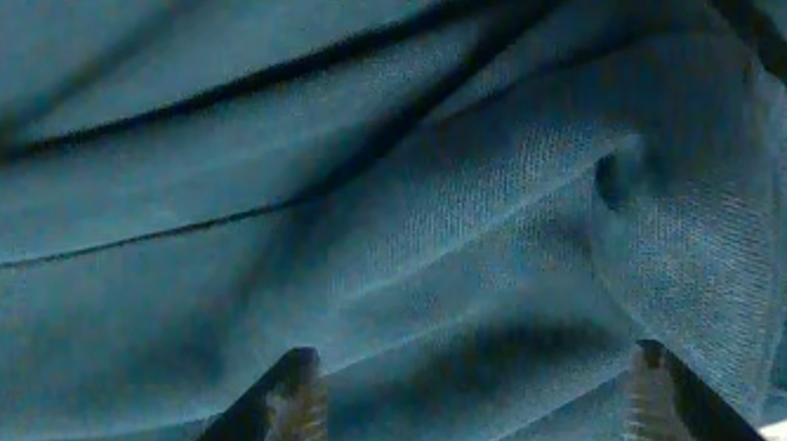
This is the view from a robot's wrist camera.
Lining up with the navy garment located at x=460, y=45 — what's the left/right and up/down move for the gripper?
left by 0.2 cm; up by 2.3 cm
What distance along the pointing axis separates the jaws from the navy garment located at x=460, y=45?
7.0 cm
